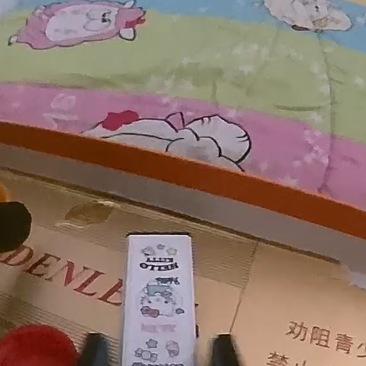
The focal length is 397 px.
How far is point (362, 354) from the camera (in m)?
0.127
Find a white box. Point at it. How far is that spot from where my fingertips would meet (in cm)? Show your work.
Where the fingertips would meet: at (165, 351), depth ≈ 12.9 cm
White box: at (158, 339), depth ≈ 12.1 cm
Forward = object depth − fingertip depth = 12.1 − 12.9 = -0.8 cm
Right of the fingertips ≈ -0.2 cm
Down from the fingertips ≈ -0.6 cm
Distance = √(forward² + right² + down²) = √((-0.8)² + (-0.2)² + (-0.6)²) = 1.0 cm
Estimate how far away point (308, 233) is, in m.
0.144
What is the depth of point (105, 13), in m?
0.299
